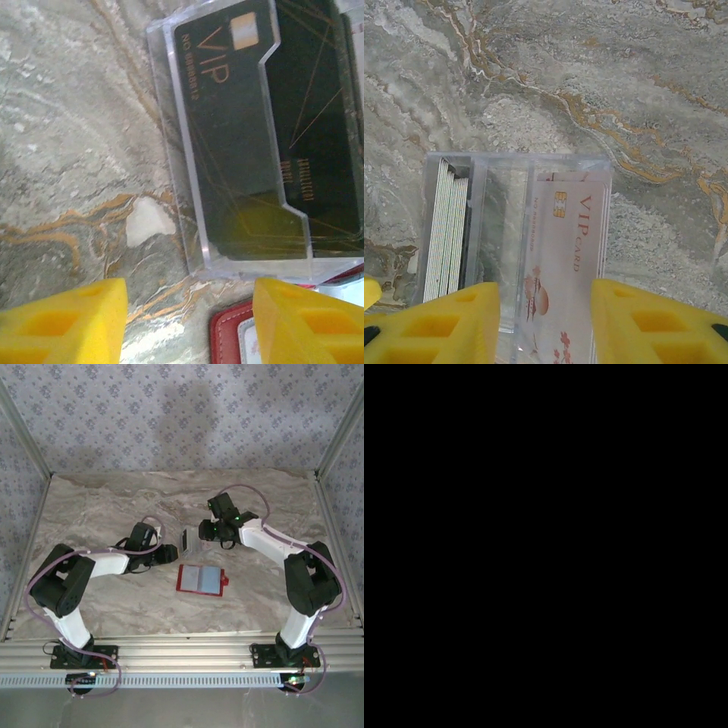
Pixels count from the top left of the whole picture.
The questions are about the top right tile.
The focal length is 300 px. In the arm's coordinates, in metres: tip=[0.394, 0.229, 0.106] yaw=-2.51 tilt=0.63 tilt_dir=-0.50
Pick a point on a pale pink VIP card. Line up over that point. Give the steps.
Pale pink VIP card: pixel (567, 250)
Where the gripper would land: (562, 279)
Error right in the image ≈ 0.002 m
Error up in the image ≈ 0.011 m
Image right, in the arm's axes = (cos(yaw), sin(yaw)) = (cos(-2.51), sin(-2.51)) = (-0.807, -0.590)
Image up, in the arm's axes = (-sin(yaw), cos(yaw)) = (0.590, -0.807)
Move = error right × image right + error up × image up = 0.002 × (-0.807, -0.590) + 0.011 × (0.590, -0.807) = (0.005, -0.010) m
Goal = tip + move = (0.394, 0.229) + (0.005, -0.010) = (0.399, 0.219) m
Length of the move = √(0.005² + (-0.010)²) = 0.011 m
Lined up before moving (within 0.02 m)? 0.011 < 0.02, so yes
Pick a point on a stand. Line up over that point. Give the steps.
Stand: pixel (503, 227)
Where the gripper would land: (562, 279)
Error right in the image ≈ -0.055 m
Error up in the image ≈ 0.018 m
Image right, in the arm's axes = (cos(yaw), sin(yaw)) = (cos(-2.51), sin(-2.51)) = (-0.807, -0.590)
Image up, in the arm's axes = (-sin(yaw), cos(yaw)) = (0.590, -0.807)
Move = error right × image right + error up × image up = -0.055 × (-0.807, -0.590) + 0.018 × (0.590, -0.807) = (0.055, 0.018) m
Goal = tip + move = (0.394, 0.229) + (0.055, 0.018) = (0.449, 0.247) m
Length of the move = √(0.055² + 0.018²) = 0.058 m
Lined up before moving (within 0.02 m)? 0.058 ≥ 0.02, so no
